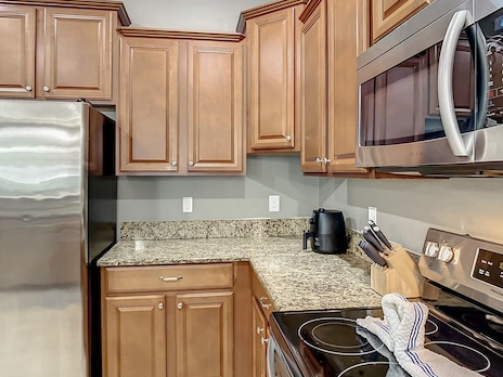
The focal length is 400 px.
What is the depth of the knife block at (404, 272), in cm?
142.4
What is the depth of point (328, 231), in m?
2.303
